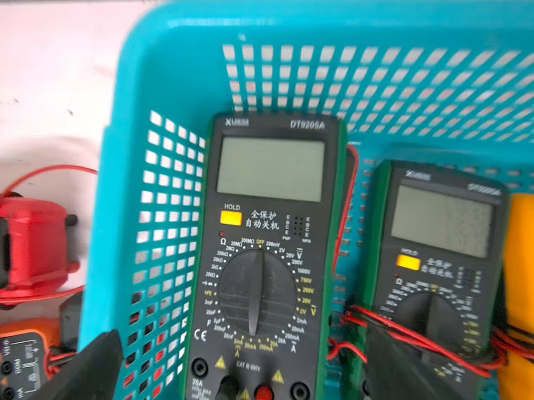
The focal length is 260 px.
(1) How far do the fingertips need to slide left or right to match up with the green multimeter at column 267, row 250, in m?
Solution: right by 0.016 meters
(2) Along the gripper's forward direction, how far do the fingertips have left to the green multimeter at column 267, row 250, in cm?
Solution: 5.9 centimeters
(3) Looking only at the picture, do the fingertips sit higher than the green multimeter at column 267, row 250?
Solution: no
